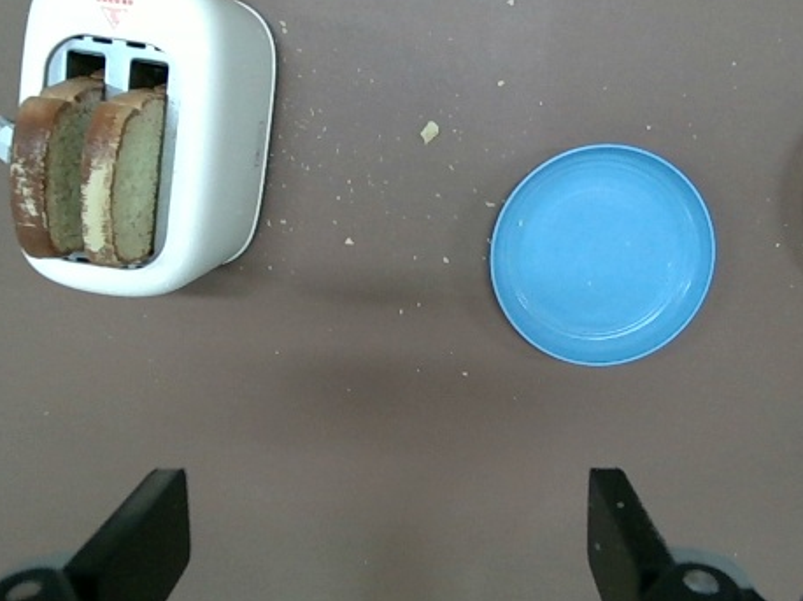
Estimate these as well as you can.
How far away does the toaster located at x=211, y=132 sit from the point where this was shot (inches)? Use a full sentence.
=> Along the camera's viewing axis, the toaster located at x=211, y=132 is 17.8 inches out.
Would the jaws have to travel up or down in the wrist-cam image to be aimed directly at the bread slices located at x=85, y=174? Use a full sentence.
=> Aiming the end effector at the bread slices located at x=85, y=174 requires, in the camera image, a move up.
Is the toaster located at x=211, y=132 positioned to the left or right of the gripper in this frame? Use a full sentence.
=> From the hand's current position, the toaster located at x=211, y=132 is to the left.
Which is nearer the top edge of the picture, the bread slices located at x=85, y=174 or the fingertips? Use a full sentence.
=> The bread slices located at x=85, y=174 is nearer the top of the picture than the fingertips.
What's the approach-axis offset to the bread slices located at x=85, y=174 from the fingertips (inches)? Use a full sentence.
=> Along the tool axis, the bread slices located at x=85, y=174 sits beyond the tool tip by 8.7 inches.
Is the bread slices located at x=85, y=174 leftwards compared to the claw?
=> yes
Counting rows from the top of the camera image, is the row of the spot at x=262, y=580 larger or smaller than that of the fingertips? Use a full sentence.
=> The row number is larger for the spot at x=262, y=580.
